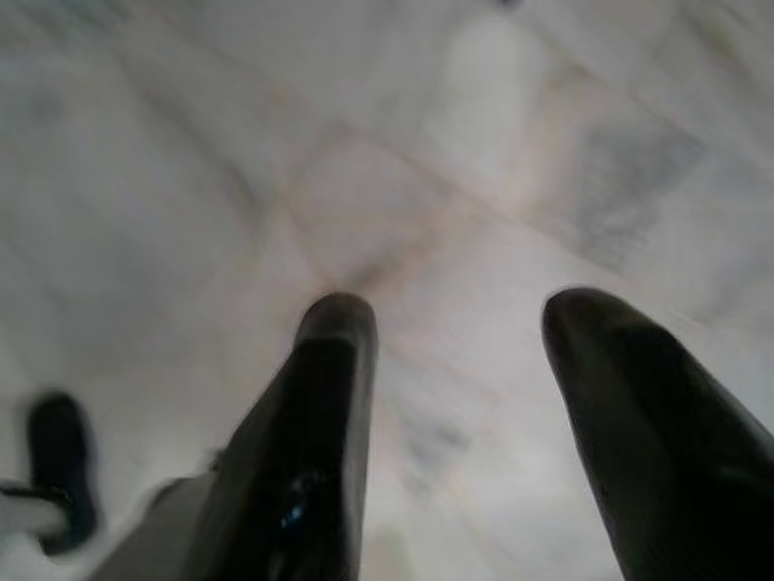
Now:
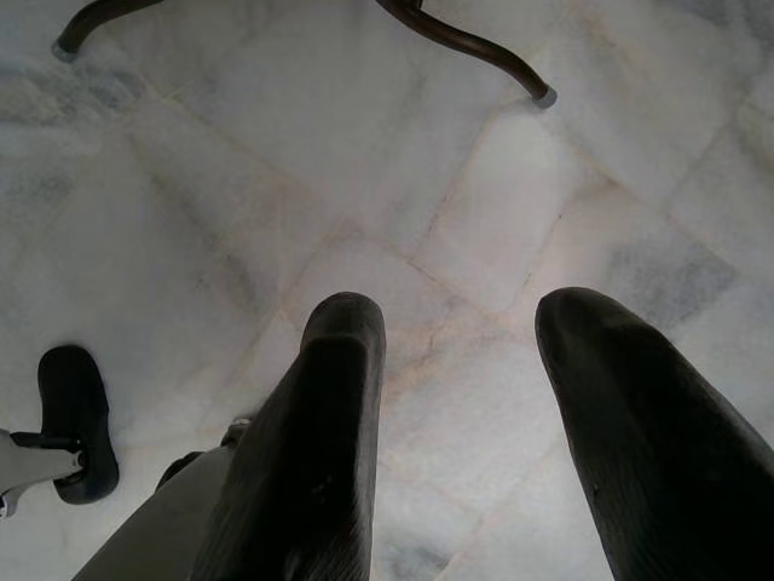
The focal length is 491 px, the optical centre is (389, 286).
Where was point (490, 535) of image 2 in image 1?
[505, 411]
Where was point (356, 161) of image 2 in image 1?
[340, 66]
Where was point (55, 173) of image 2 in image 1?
[47, 97]
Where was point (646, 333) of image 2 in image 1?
on the gripper
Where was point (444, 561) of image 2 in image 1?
[465, 441]
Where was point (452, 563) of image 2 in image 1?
[473, 444]
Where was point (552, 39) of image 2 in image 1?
out of view
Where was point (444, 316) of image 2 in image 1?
[439, 205]
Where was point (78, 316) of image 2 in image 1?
[81, 233]
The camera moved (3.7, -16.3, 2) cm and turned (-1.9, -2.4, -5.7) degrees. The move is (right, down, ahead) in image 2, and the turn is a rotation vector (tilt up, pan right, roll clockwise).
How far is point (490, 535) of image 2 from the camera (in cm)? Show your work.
In image 1: (505, 411)
Lens distortion: small
Corrected for the turn = (505, 411) rotated by (1.9, 2.4, 5.7) degrees = (514, 407)
Parallax in y = 407 - 535 = -128 px
Pixels from centre = 407 - 286 = 121 px
Depth = (focal length × move down - pixels from centre × move ahead) / parallax = (491 × (-16.3) - 121 × 2) / (-128) = (-8003.3 - 242) / (-128) = -8245.3 / (-128) = 64.4 cm
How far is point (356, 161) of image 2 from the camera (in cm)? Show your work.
In image 1: (340, 66)
Lens distortion: small
Corrected for the turn = (340, 66) rotated by (1.9, 2.4, 5.7) degrees = (383, 44)
Parallax in y = 44 - 161 = -117 px
Pixels from centre = 44 - 286 = -242 px
Depth = (focal length × move down - pixels from centre × move ahead) / parallax = (491 × (-16.3) - (-242) × 2) / (-117) = (-8003.3 - (-484)) / (-117) = -7519.3 / (-117) = 64.3 cm
